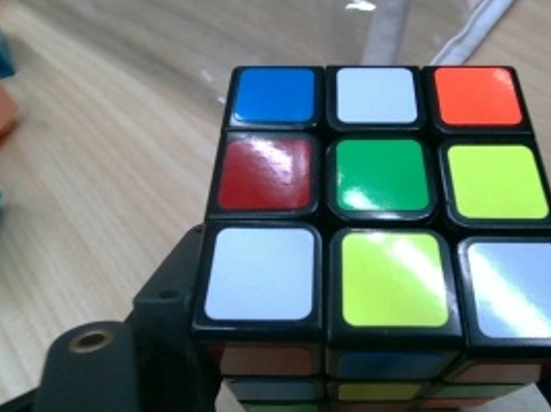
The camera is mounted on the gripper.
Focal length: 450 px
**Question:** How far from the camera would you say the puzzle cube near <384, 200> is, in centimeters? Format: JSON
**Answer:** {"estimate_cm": 6.4}

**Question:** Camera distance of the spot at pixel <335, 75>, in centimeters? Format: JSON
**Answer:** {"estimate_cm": 7.8}

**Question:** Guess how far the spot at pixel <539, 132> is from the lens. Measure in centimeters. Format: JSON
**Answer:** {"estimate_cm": 15.6}

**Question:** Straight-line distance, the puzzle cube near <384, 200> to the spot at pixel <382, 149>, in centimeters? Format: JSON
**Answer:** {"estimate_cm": 1.0}

